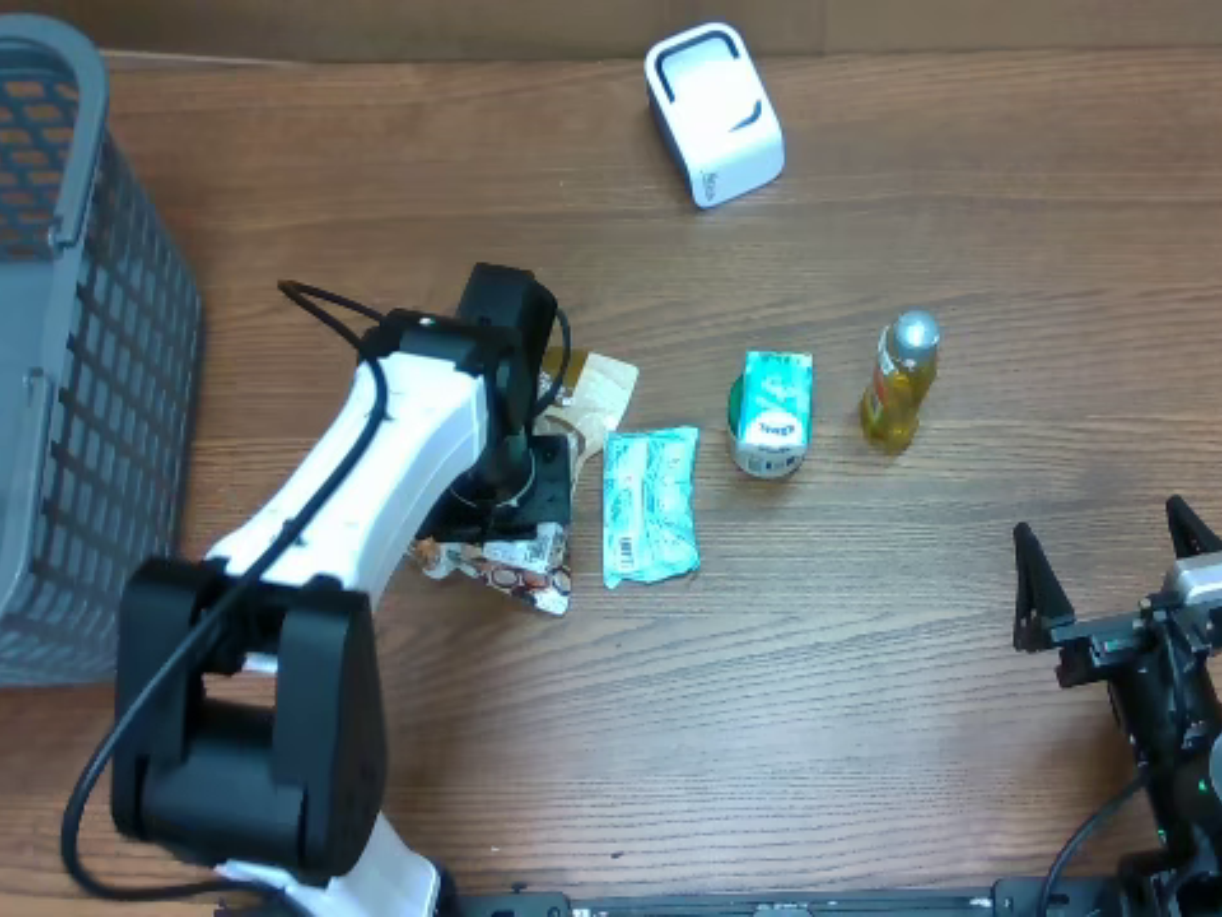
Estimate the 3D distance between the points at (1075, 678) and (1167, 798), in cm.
8.6
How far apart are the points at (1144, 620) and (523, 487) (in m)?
0.395
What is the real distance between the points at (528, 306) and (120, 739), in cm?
35.9
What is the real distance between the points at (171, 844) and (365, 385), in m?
0.226
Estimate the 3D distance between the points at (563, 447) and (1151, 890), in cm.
45.9
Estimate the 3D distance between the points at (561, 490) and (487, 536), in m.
0.059
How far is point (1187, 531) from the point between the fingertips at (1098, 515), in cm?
5.5
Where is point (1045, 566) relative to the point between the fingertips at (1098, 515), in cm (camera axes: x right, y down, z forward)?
-4.4, 3.0, -3.3
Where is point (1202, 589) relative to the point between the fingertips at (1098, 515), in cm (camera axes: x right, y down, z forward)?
6.2, 4.6, -1.4
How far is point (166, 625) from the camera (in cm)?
44.5
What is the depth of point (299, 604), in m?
0.448
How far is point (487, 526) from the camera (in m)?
0.777
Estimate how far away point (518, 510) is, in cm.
78.1
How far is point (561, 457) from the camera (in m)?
0.799
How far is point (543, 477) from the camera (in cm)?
79.2
